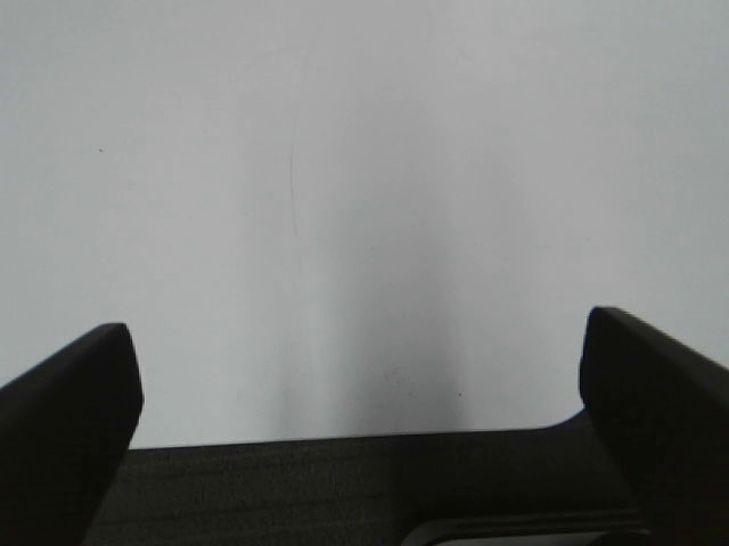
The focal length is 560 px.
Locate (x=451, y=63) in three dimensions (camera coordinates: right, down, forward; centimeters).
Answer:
(5.6, -11.7, 35.7)

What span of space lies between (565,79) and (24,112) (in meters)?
0.331

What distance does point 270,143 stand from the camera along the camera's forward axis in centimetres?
33.8

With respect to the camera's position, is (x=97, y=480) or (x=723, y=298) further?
(x=723, y=298)

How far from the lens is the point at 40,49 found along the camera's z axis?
1.155 feet

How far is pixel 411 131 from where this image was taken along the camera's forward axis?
343 millimetres

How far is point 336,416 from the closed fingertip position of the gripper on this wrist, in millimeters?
184

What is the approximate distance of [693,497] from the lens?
0.293 ft

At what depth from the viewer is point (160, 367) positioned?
30.0cm

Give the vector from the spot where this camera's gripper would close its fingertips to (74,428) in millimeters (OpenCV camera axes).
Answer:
(-48, -1, -26)

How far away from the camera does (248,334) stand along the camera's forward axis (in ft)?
1.004

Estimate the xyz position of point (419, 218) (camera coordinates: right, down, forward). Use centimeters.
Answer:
(3.4, -1.7, 32.8)

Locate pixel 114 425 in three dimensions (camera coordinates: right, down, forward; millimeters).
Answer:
(-48, 34, 109)

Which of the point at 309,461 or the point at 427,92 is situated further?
the point at 427,92

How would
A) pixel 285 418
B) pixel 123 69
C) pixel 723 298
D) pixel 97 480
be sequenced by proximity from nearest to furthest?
pixel 97 480, pixel 285 418, pixel 723 298, pixel 123 69

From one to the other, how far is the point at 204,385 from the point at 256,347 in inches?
1.29

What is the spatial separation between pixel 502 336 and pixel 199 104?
22.6cm

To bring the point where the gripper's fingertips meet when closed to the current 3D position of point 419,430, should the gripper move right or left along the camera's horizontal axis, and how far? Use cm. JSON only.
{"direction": "right", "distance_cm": 3.0}

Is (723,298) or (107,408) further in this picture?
(723,298)

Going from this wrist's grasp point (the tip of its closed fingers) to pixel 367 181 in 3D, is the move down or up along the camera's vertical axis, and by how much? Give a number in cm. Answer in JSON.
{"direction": "up", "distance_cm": 7.1}

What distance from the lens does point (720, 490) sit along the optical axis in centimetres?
8.3

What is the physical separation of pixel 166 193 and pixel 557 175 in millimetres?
231

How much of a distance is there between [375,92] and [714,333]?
9.40 inches

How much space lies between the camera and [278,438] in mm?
292

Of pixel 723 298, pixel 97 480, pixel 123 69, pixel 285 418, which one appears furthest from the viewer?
pixel 123 69

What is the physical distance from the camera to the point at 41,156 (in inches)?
13.10

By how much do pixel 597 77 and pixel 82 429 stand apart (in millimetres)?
352
